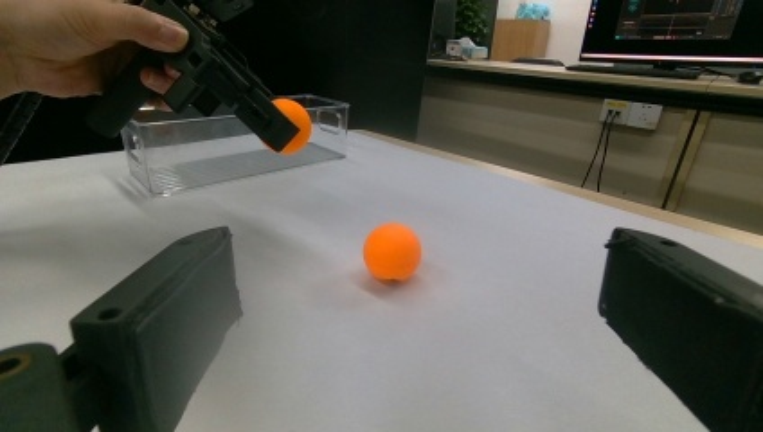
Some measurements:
### With the photo rotated by one half turn, is the monitor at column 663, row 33 to the right or left of the orange ball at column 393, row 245?
left

### With a depth crop keeping only points closer than some threshold, which of the orange ball or the monitor could be kept while the other is removed?
the orange ball

### Using pixel coordinates with the origin at the top-left corner, does the orange ball have a smaller x value than the monitor?
yes

### For which would a laser rangefinder at the camera measure a longer light flight time: the monitor or the orange ball?
the monitor

